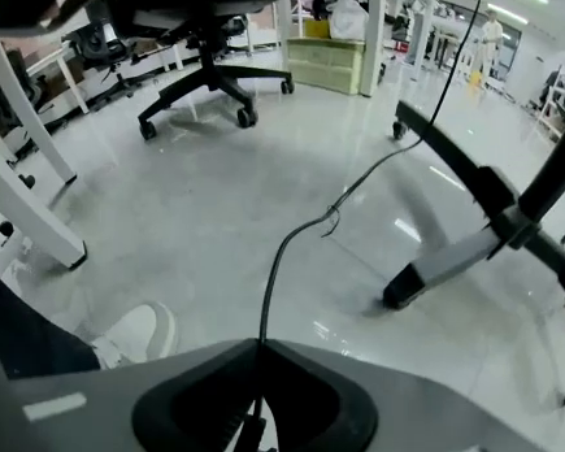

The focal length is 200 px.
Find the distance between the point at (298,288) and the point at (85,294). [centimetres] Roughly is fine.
38 centimetres

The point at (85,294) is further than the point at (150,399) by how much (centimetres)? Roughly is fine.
20 centimetres

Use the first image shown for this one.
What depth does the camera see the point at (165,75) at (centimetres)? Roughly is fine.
157 centimetres

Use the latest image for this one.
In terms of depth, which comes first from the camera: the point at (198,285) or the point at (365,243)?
The point at (198,285)

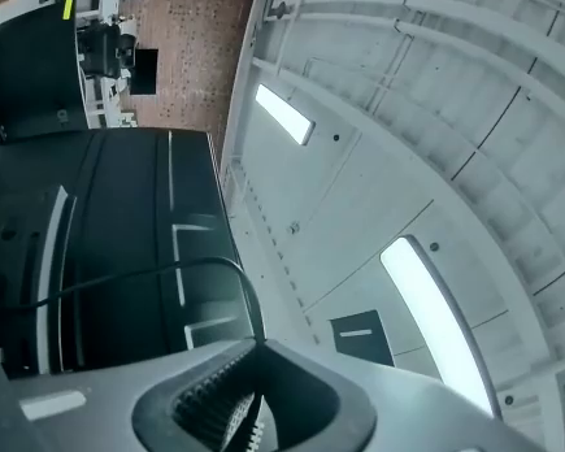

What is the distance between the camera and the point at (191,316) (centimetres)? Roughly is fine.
22 centimetres

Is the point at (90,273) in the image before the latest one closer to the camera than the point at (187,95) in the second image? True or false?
True

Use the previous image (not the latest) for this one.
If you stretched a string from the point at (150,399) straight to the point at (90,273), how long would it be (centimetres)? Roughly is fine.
40 centimetres

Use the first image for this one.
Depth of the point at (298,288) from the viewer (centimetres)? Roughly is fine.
26 centimetres

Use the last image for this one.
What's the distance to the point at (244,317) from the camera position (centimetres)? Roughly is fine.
27 centimetres

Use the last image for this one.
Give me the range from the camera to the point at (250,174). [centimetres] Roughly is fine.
324 centimetres

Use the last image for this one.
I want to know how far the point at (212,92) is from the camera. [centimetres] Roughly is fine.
262 centimetres

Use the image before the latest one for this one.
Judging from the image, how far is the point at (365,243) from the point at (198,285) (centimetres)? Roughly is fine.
27 centimetres

